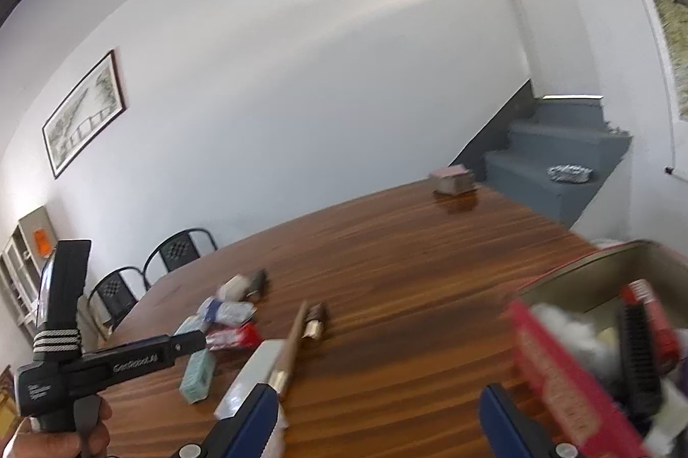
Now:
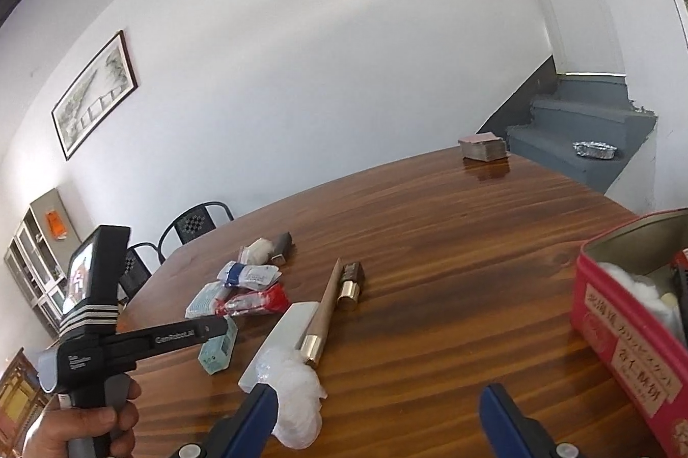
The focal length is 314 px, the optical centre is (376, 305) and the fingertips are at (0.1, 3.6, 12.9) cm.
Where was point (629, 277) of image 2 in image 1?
[565, 316]
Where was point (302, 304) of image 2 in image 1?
[271, 341]
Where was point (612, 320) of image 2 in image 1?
[542, 360]
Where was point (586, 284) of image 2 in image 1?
[519, 326]
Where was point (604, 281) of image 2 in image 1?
[534, 325]
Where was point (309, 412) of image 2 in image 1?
[273, 440]
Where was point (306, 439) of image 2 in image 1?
out of view
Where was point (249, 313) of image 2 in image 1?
[225, 348]
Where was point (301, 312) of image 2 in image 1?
[270, 349]
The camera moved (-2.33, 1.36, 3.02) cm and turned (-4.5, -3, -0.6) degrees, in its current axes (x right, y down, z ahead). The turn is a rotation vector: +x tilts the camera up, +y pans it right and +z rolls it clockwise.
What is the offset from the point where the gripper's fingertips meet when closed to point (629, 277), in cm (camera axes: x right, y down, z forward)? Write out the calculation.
In image 1: (565, 316)
Lens distortion: too large to triangulate
Estimated depth: about 15.9 cm
Right of the camera: about 16.9 cm
Down from the camera: about -1.9 cm
From the fingertips = (right, down, depth) - fingertips = (16.9, -1.9, 15.9) - (0.1, 3.6, 12.9) = (16.8, -5.5, 3.0) cm
If I closed now, would that point be between the fingertips? no
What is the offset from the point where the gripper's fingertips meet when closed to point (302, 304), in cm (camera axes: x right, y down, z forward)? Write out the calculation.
In image 1: (271, 341)
Lens distortion: too large to triangulate
Estimated depth: about 29.5 cm
Right of the camera = (x - centre x) * depth / focal length = (302 - 376) * 29.5 / 314 = -7.0 cm
Down from the camera = (y - centre y) * depth / focal length = (304 - 305) * 29.5 / 314 = -0.1 cm
From the fingertips = (right, down, depth) - fingertips = (-7.0, -0.1, 29.5) - (0.1, 3.6, 12.9) = (-7.1, -3.7, 16.6) cm
If I closed now, would that point be between the fingertips? no
